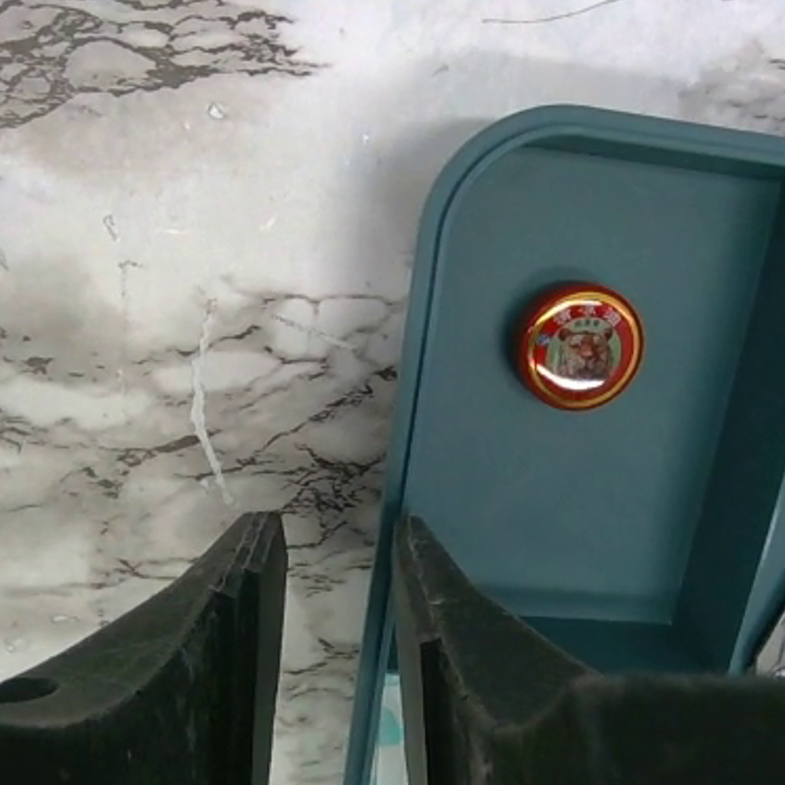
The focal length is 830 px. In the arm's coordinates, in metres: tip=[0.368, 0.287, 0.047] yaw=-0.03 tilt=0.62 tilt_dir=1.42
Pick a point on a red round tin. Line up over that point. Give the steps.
Red round tin: pixel (581, 346)
Spot straight below the gripper: (327, 487)
Offset right in the picture ≈ 0.052 m
Offset up in the picture ≈ 0.031 m
Picture right, in the arm's axes = (cos(yaw), sin(yaw)) = (cos(-0.03), sin(-0.03)) = (1.000, -0.030)
Picture up, in the arm's axes = (-sin(yaw), cos(yaw)) = (0.030, 1.000)
Move = offset right × picture right + offset up × picture up = 0.052 × (1.000, -0.030) + 0.031 × (0.030, 1.000) = (0.053, 0.029) m
Target = tip + move = (0.368, 0.287) + (0.053, 0.029) = (0.421, 0.316) m
Distance to move = √(0.053² + 0.029²) = 0.060 m
Lined up before the move (within 0.02 m)? 0.060 ≥ 0.02, so no
